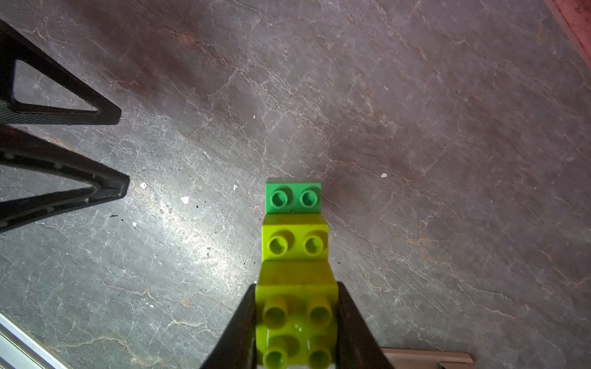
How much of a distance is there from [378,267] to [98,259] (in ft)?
1.114

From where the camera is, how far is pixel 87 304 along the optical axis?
245 millimetres

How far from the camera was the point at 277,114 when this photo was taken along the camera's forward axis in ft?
0.798

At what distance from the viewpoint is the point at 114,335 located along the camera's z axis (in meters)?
0.250

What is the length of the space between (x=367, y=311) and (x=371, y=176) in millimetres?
165

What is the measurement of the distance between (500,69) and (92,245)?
0.531 m

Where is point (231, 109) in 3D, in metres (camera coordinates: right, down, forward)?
(-0.070, -0.076, 0.239)

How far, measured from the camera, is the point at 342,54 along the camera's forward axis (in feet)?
0.797

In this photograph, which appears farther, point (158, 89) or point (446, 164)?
point (446, 164)

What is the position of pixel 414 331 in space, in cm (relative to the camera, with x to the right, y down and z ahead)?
(16.4, 19.0, 27.9)

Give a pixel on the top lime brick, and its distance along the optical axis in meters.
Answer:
(295, 319), 0.081 meters

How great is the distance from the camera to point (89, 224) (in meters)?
0.238

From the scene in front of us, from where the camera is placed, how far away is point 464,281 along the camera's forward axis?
278mm

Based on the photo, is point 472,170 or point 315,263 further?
point 472,170

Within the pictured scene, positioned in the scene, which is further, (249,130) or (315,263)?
(249,130)

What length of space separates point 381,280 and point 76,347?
381 mm

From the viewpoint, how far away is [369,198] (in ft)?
0.851

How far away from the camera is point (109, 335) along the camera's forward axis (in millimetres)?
250
